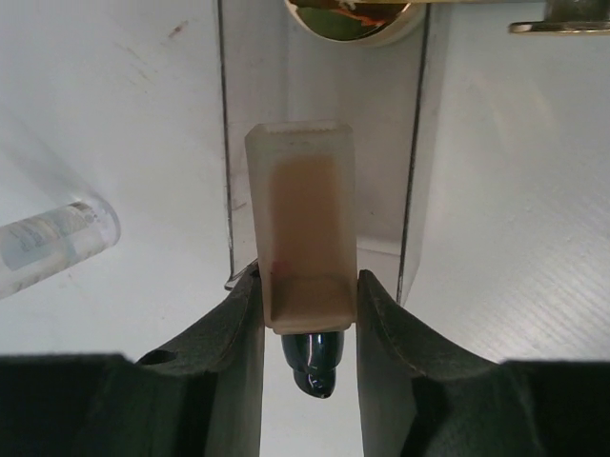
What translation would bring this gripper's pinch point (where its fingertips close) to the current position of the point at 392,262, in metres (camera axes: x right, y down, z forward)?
(0.045, 0.002, 0.077)

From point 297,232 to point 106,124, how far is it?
211 millimetres

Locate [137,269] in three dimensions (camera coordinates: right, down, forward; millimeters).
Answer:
(-126, 31, 314)

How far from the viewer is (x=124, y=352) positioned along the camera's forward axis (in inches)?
14.10

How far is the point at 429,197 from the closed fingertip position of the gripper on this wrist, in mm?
88

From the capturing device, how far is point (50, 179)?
319 mm

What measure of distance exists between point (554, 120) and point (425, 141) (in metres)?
0.055

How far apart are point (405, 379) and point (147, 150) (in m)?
0.245

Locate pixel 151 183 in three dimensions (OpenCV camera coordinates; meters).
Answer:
(-0.103, -0.030, 0.278)

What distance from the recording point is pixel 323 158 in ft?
0.394

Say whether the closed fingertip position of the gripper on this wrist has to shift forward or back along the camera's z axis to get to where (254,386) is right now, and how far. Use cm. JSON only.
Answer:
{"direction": "back", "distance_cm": 4.7}

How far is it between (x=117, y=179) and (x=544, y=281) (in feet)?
0.890

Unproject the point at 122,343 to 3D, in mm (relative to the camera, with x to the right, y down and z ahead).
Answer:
(-156, 98, 355)

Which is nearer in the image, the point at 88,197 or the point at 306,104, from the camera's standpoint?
the point at 306,104

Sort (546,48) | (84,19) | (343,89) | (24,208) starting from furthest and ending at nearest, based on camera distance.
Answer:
(24,208) > (84,19) > (343,89) > (546,48)

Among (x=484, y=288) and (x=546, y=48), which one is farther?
(x=484, y=288)

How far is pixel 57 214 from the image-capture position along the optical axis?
0.278 m

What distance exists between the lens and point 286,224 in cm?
12.5

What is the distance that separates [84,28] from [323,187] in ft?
0.735

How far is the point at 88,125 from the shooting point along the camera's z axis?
0.927 feet

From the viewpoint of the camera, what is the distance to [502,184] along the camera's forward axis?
0.189m

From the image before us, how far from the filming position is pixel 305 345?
0.145 meters

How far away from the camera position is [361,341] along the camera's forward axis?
13.1cm

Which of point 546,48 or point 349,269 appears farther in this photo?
point 546,48

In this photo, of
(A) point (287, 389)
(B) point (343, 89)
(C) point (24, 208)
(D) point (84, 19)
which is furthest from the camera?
(C) point (24, 208)

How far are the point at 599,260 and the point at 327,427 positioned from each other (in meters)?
0.205

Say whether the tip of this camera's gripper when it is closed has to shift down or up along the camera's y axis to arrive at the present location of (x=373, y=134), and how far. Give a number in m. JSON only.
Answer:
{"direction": "up", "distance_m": 0.064}
